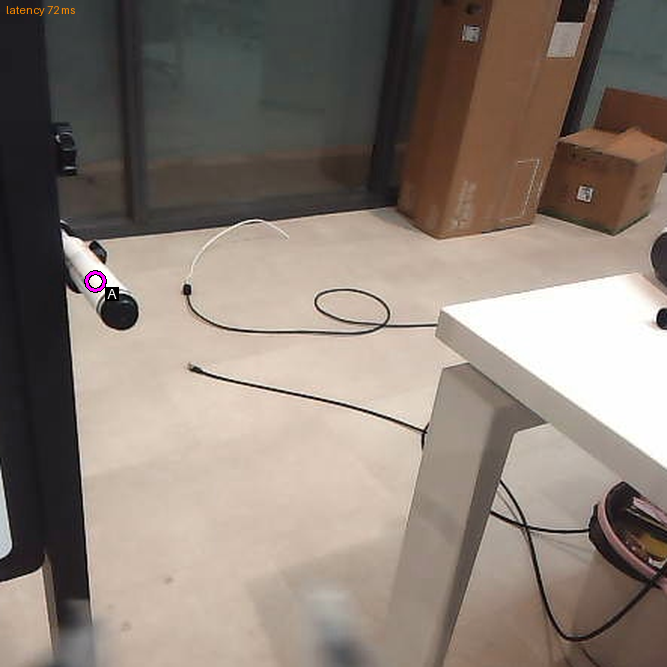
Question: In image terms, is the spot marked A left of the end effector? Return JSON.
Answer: {"estimate": true}

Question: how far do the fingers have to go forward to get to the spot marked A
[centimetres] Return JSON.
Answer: {"estimate_cm": 18.8}

